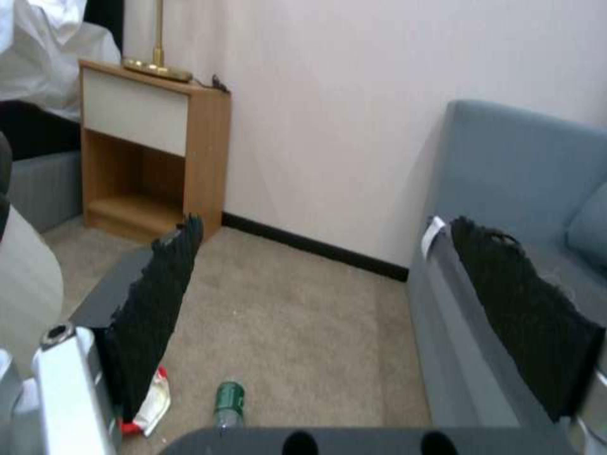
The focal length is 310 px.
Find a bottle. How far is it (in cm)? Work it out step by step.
Position in the image: (229, 401)
Opposite edges: (214, 403), (243, 404)
Span in pixels = √((243 - 214)² + (404 - 403)²) = 29 px
Actual span ≈ 5.4 cm
Depth = focal length · actual span / span in pixels = 310 · 5.4 / 29 = 57.7 cm
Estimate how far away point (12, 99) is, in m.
0.821
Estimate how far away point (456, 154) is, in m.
1.006
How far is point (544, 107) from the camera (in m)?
1.070
